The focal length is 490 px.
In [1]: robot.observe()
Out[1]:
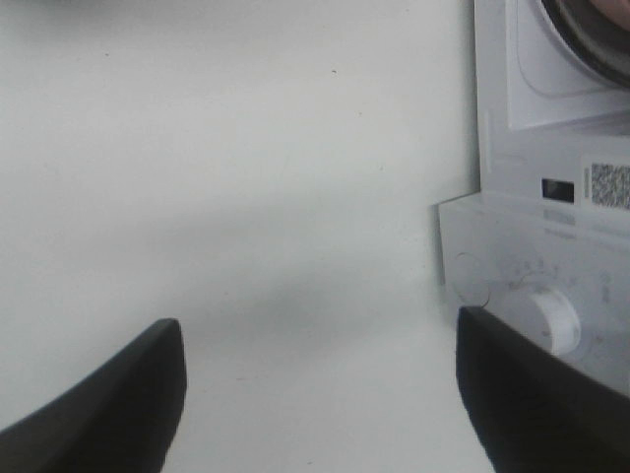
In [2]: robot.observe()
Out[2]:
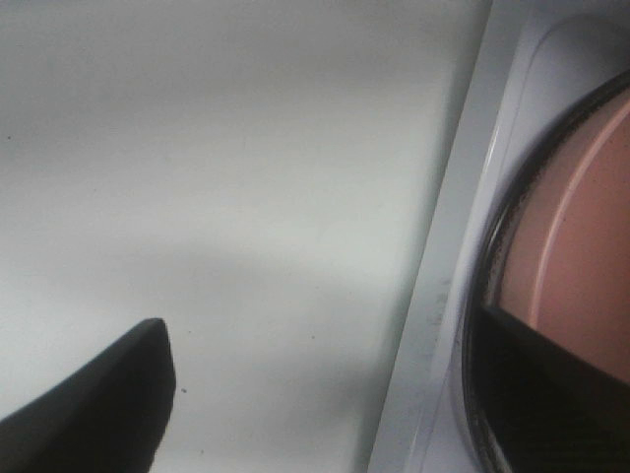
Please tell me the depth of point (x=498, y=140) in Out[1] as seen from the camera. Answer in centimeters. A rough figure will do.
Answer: Roughly 31cm from the viewpoint.
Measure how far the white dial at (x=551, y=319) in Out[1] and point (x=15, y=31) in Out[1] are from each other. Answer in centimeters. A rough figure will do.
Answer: I get 30cm.
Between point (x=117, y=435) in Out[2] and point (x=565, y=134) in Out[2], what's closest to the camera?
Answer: Point (x=117, y=435) in Out[2] is in front.
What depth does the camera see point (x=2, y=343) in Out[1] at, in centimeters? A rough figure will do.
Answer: Around 27cm.
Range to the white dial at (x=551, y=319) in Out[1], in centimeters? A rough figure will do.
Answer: Its depth is about 24cm.
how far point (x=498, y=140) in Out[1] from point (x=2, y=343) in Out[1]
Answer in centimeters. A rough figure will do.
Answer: Approximately 31cm.
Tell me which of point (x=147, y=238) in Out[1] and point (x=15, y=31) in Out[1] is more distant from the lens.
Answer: Point (x=147, y=238) in Out[1], it's more distant.
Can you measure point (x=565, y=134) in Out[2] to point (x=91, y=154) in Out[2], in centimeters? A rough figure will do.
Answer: Approximately 19cm.
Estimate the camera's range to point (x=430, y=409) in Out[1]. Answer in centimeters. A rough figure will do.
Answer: 39cm from the camera.
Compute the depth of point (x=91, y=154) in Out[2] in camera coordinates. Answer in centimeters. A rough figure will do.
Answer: About 21cm from the camera.
